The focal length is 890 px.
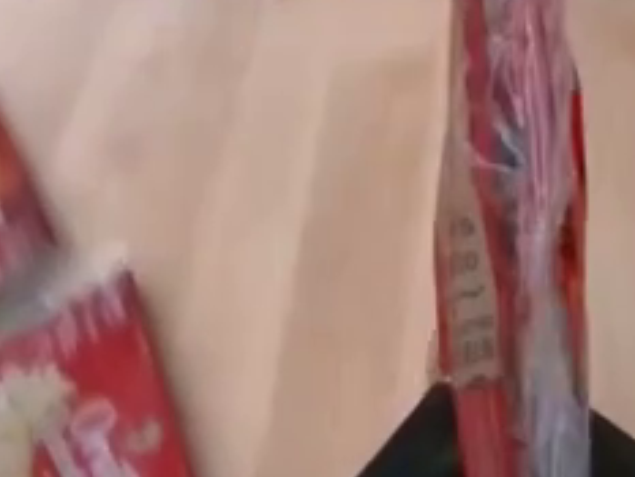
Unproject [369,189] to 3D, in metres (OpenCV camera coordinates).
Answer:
(0.021, -0.019, 0.347)

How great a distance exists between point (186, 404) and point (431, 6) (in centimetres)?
20.3

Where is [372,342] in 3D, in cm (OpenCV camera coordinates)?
(2.0, 3.6, 30.7)

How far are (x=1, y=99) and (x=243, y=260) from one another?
7.95 inches

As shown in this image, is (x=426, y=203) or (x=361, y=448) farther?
(x=426, y=203)

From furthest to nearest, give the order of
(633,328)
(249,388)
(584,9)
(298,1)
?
(298,1)
(584,9)
(249,388)
(633,328)

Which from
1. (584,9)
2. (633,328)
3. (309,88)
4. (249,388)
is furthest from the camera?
(309,88)

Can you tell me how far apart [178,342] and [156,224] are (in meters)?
0.063

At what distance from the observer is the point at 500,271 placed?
0.254 ft

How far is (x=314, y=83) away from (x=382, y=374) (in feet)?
0.498

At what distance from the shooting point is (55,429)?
1.058ft

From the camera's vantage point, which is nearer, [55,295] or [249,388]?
[249,388]

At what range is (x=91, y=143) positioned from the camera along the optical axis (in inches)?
16.99

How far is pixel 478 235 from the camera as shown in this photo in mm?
80

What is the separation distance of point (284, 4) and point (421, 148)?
0.424 feet

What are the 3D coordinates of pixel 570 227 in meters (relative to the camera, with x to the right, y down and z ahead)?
(0.024, -0.001, 0.080)

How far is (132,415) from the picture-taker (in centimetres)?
31.4

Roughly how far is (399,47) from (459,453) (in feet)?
1.061

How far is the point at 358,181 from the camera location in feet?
1.156

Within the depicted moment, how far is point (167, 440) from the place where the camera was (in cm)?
30.2

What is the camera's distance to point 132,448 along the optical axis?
0.305 meters

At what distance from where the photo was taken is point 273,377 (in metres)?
0.315

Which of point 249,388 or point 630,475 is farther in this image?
point 249,388
